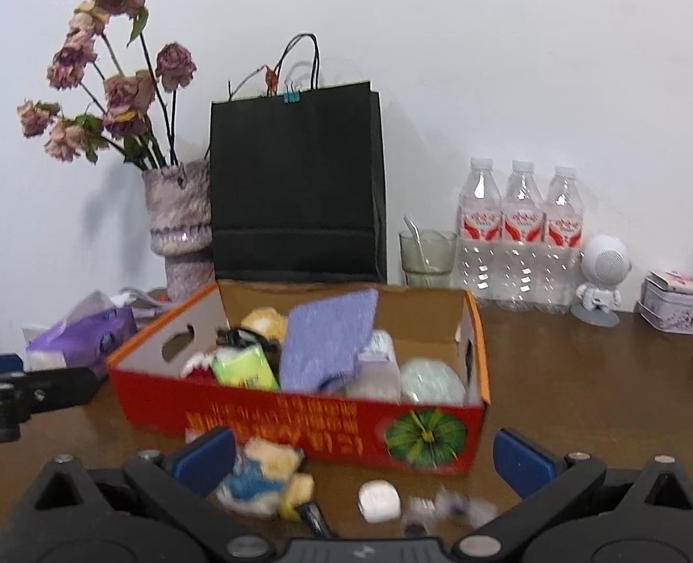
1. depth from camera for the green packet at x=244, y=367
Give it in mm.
341
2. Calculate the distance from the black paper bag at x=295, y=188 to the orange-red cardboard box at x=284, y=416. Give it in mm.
346
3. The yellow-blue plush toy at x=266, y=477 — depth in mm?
251
